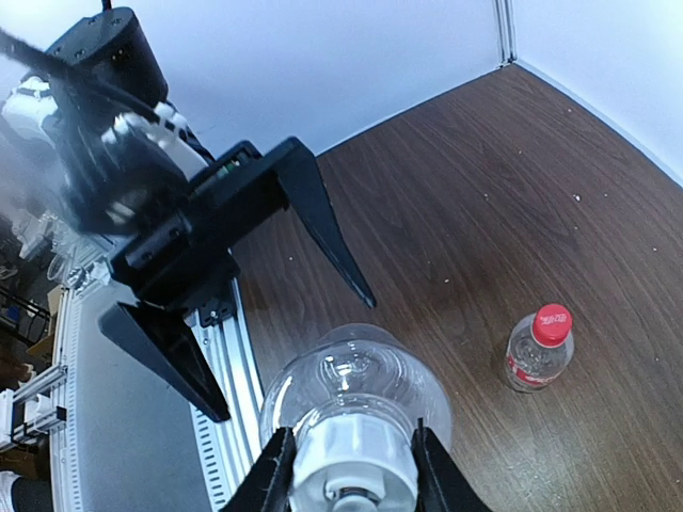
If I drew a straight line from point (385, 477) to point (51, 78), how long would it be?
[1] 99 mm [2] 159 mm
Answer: 2
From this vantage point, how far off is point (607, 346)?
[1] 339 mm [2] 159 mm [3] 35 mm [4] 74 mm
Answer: 1
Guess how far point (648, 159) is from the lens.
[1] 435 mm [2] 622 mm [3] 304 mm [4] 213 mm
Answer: 1
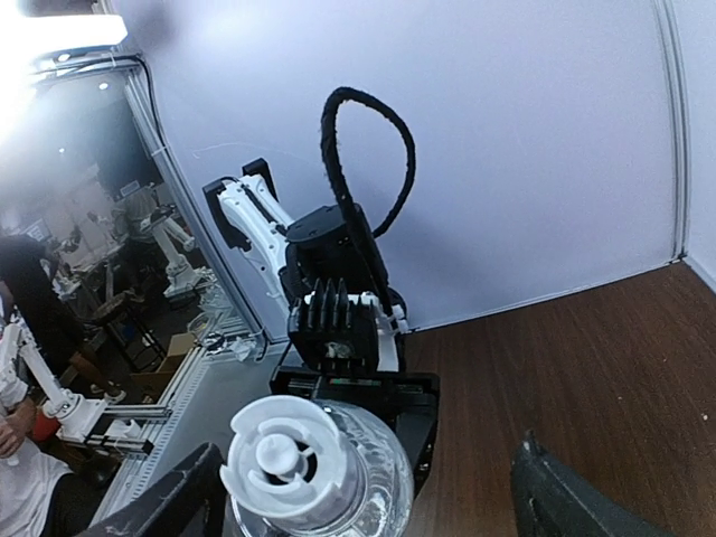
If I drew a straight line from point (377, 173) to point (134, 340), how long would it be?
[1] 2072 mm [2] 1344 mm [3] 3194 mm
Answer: 3
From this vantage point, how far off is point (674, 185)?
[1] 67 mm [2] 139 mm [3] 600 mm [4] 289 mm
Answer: 3
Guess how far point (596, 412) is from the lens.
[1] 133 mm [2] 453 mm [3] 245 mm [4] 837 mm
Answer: 2
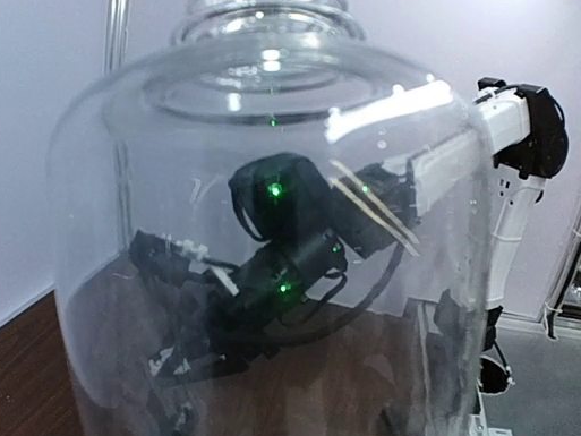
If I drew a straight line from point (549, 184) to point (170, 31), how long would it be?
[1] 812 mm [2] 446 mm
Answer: 1
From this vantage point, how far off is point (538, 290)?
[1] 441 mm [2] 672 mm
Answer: 2
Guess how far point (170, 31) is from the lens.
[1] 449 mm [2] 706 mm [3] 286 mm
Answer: 2
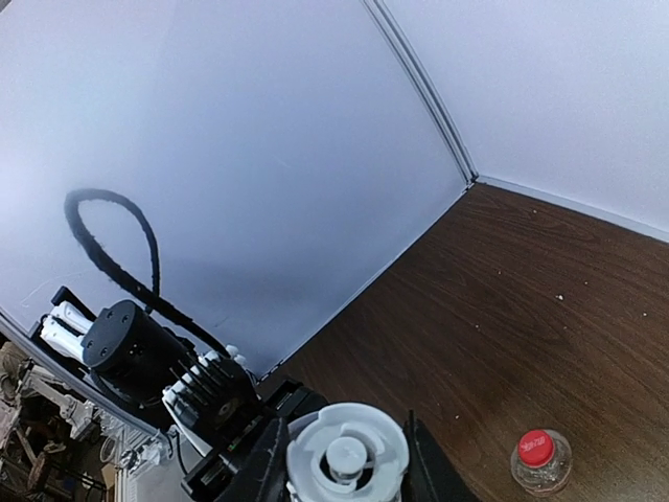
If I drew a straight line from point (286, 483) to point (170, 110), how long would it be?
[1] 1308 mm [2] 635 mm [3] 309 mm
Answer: 2
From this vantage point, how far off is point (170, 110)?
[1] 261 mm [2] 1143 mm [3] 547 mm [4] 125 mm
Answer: 3
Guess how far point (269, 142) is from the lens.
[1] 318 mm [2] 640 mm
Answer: 2
